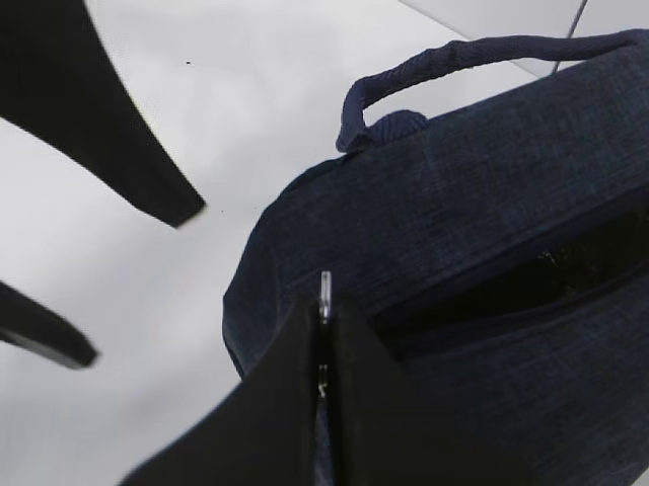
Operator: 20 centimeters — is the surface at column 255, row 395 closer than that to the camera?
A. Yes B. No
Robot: A. Yes
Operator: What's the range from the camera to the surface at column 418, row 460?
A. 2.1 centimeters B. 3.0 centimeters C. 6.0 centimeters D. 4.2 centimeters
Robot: C. 6.0 centimeters
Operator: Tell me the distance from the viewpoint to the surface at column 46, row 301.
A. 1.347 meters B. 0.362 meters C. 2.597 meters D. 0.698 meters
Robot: B. 0.362 meters
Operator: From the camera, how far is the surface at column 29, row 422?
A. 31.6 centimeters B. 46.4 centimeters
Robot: A. 31.6 centimeters
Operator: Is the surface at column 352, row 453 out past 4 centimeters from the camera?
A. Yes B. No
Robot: A. Yes
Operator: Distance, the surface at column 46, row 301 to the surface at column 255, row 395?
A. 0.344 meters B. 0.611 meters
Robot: A. 0.344 meters
